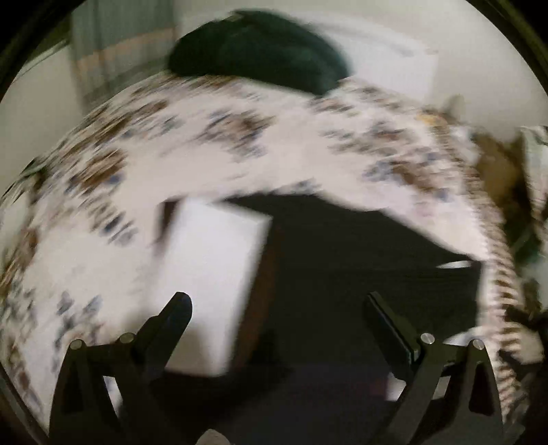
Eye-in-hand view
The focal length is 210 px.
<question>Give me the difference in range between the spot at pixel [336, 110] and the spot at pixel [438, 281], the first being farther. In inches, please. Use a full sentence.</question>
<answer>Compared with the spot at pixel [438, 281], the spot at pixel [336, 110] is farther from the lens by 11.3in.</answer>
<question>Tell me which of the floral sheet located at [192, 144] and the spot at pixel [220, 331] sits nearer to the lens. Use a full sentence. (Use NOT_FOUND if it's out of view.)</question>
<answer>Comparing the floral sheet located at [192, 144] and the spot at pixel [220, 331], the smaller distance from the camera belongs to the spot at pixel [220, 331].</answer>
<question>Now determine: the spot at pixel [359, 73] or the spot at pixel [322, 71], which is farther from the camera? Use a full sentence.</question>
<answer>Of the spot at pixel [359, 73] and the spot at pixel [322, 71], the more distant from the viewpoint is the spot at pixel [359, 73].</answer>
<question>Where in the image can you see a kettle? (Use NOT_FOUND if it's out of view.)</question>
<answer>NOT_FOUND</answer>
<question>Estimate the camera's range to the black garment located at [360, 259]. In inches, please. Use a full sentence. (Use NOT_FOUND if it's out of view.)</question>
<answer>The black garment located at [360, 259] sits 9.4in from the camera.</answer>
